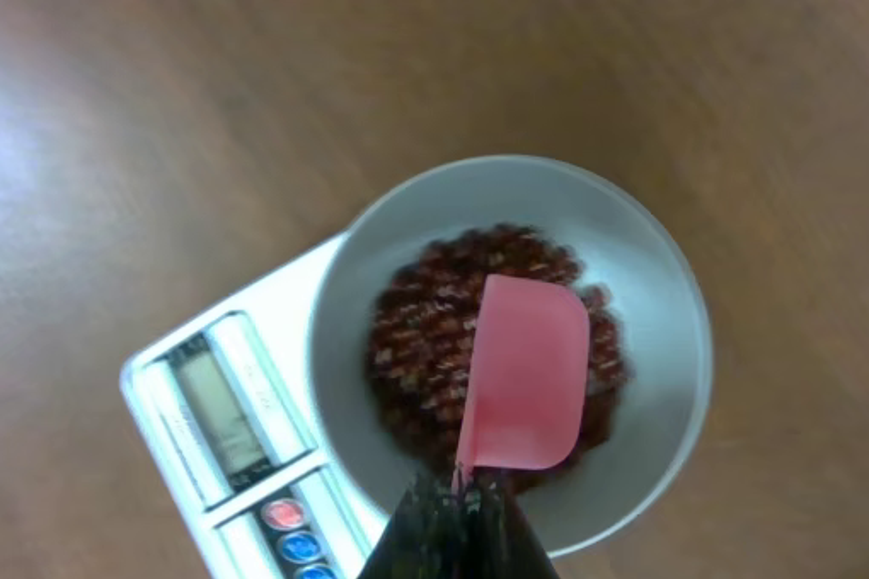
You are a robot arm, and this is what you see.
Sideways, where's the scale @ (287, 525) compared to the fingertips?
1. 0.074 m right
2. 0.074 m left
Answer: 2.
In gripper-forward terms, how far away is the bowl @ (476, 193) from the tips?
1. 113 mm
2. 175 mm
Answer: 1.
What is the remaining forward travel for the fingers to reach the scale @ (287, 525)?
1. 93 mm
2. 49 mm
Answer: 1.
